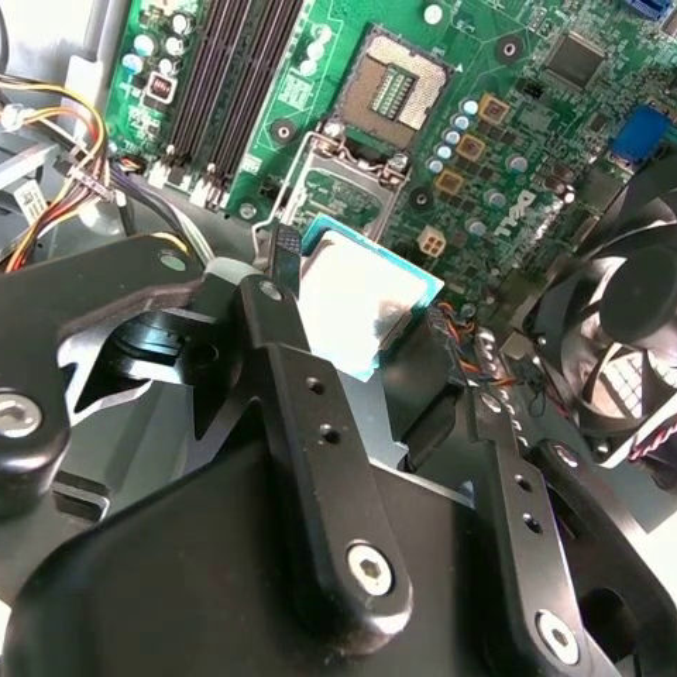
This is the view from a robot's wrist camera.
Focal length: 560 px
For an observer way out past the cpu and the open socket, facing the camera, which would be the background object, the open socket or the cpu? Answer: the cpu
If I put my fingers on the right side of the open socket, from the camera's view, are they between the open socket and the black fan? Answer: yes
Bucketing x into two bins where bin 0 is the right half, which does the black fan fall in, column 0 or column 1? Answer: column 0
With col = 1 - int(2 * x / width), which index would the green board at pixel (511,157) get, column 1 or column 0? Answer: column 0
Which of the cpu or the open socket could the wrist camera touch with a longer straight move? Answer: the open socket
